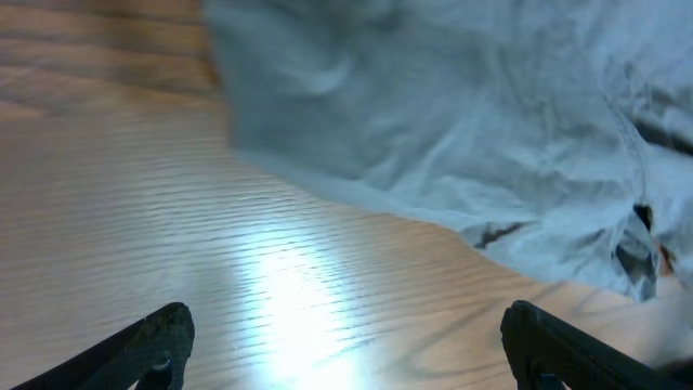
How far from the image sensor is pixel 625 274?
32.7 cm

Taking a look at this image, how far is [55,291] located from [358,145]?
0.183 meters

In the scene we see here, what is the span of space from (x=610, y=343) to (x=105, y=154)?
508mm

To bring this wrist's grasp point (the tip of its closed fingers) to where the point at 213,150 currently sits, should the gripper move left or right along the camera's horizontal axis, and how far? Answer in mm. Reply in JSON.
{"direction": "left", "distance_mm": 73}

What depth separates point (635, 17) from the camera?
0.262 metres

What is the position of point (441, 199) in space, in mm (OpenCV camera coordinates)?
(62, 3, 239)

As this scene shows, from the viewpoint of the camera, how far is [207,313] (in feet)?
0.715

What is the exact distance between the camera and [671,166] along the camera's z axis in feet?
1.064

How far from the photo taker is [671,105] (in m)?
0.306

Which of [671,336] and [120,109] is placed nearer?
[120,109]

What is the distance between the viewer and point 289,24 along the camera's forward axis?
182 mm

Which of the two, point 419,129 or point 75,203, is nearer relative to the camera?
point 75,203

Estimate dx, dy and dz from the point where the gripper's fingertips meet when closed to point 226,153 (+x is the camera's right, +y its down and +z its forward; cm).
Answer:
(-6.7, -5.7, 9.8)

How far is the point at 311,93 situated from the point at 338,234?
91 millimetres

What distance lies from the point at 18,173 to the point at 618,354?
0.232 m

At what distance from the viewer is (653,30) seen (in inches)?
10.73

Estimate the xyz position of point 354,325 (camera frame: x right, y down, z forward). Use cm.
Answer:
(0.4, 9.6, 26.0)

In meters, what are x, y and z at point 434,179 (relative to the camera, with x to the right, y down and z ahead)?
(0.057, -0.011, 0.234)

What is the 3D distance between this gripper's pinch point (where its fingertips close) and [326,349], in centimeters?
18.2

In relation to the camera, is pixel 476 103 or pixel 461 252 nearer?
pixel 476 103

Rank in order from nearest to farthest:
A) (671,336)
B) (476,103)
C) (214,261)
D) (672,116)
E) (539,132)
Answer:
(214,261), (476,103), (539,132), (672,116), (671,336)

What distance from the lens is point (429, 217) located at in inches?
9.70

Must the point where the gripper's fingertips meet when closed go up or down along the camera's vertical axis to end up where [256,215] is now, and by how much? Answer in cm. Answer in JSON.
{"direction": "up", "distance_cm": 2.2}

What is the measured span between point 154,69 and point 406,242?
18.6 cm

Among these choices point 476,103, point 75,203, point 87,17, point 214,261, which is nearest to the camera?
point 87,17

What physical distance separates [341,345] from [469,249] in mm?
123

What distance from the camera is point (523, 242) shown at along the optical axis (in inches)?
10.95
